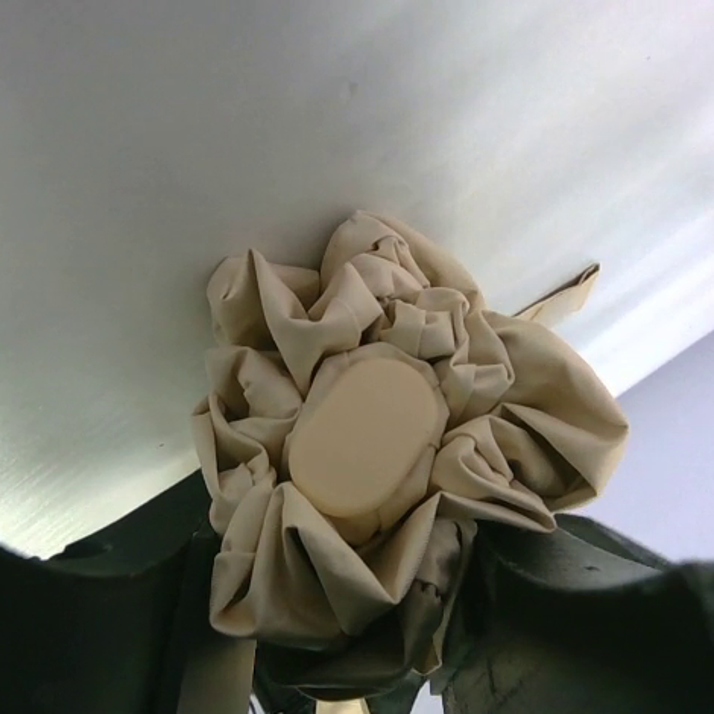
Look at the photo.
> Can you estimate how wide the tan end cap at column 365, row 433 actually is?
approx. 1.6 cm
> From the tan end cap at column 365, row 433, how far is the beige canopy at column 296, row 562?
approx. 1.9 cm
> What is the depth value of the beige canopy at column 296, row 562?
approx. 7.7 cm
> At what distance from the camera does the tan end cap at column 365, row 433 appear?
approx. 8.2 cm
